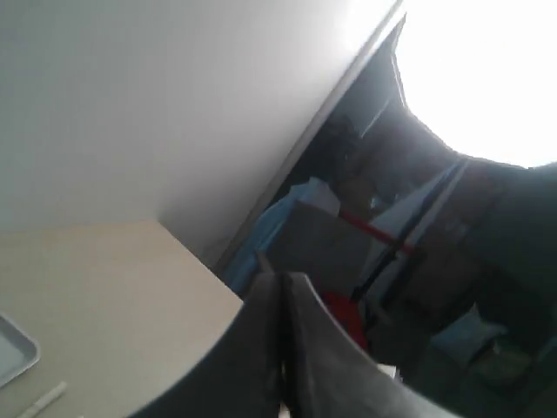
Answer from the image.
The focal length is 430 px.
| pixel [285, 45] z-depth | 109.3 cm |
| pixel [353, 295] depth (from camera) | 198.4 cm |
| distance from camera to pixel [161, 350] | 76.0 cm |
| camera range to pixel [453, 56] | 112.9 cm |
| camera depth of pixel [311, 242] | 175.6 cm |
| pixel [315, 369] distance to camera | 7.2 cm |
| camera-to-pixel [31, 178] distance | 77.4 cm |
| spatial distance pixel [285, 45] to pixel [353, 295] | 128.0 cm |
